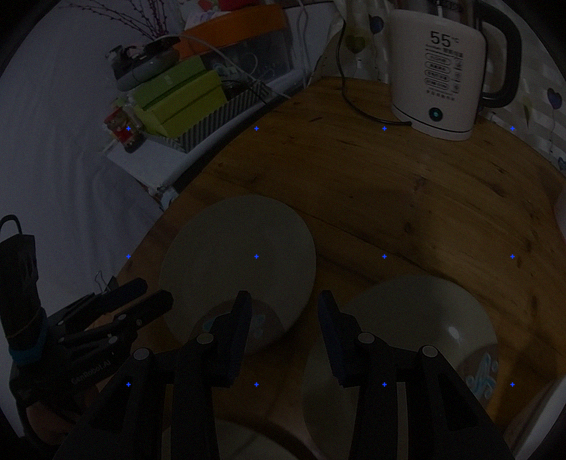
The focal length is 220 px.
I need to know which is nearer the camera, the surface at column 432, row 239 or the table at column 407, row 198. the surface at column 432, row 239
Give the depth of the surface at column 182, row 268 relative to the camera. 19.5 centimeters
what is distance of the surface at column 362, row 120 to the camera 26.8 centimeters
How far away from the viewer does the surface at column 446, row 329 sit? 11.3 centimeters
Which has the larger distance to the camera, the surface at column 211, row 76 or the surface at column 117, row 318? the surface at column 211, row 76
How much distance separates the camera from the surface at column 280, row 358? 14.7 centimeters
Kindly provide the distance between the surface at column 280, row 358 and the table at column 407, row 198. 18.6 centimeters
